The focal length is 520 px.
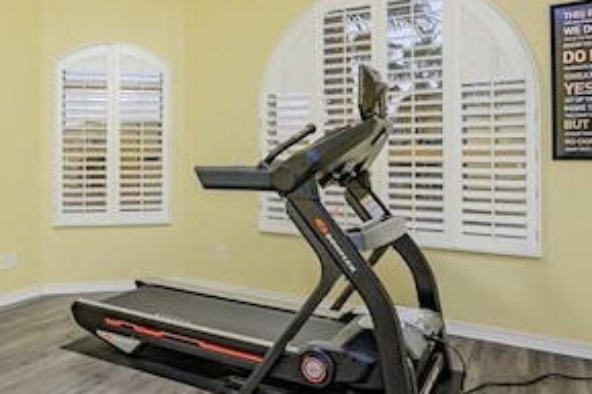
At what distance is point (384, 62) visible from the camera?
3732mm

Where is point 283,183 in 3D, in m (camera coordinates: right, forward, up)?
(-0.08, 2.36, 0.07)

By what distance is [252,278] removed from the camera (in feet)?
14.1

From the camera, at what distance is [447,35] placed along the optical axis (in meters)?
3.56

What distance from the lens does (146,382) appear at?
2.71 m

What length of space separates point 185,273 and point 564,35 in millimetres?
3211

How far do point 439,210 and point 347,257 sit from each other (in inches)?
58.5

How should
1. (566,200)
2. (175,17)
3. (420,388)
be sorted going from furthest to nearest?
(175,17) > (566,200) > (420,388)

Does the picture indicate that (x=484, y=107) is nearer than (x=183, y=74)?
Yes

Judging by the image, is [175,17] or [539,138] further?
[175,17]

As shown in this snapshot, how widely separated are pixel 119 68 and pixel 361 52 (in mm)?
1985

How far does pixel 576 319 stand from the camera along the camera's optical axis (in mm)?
3455

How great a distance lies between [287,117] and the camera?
408cm

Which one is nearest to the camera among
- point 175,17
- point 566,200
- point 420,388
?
point 420,388

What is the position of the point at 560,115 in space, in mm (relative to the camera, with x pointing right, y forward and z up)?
(1484, 3377, 492)

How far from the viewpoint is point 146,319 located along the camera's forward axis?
2.96 metres

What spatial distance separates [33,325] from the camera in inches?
133

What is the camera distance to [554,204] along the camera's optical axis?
136 inches

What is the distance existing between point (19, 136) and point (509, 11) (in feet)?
11.8

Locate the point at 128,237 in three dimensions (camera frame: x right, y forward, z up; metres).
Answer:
(-1.47, 4.30, -0.34)

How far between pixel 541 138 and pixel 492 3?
2.92 ft

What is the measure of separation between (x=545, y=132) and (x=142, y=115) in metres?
2.92

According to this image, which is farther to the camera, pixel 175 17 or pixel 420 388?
pixel 175 17
